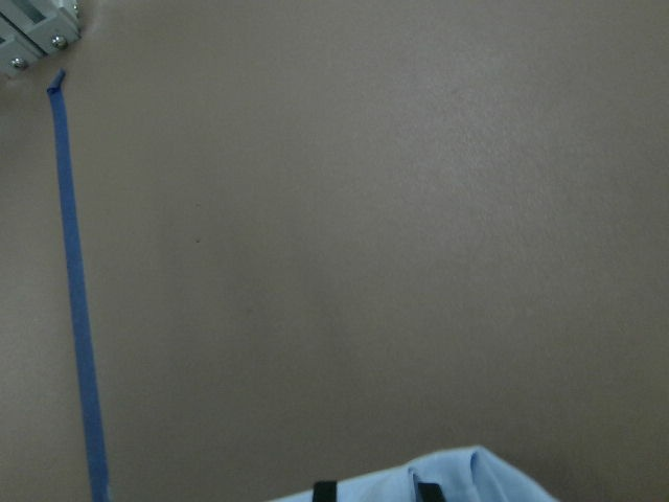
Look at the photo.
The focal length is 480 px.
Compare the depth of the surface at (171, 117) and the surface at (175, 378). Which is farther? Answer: surface at (171, 117)
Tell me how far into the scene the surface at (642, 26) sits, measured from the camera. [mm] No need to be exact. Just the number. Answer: 231
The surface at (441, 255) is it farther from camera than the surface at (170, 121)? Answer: no
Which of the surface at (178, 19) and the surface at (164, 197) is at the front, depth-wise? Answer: surface at (164, 197)
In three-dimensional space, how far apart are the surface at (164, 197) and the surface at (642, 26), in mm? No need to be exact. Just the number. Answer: 259
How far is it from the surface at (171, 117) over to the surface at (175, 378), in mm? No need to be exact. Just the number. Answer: 156
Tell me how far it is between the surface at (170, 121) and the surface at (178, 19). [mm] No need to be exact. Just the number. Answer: 84
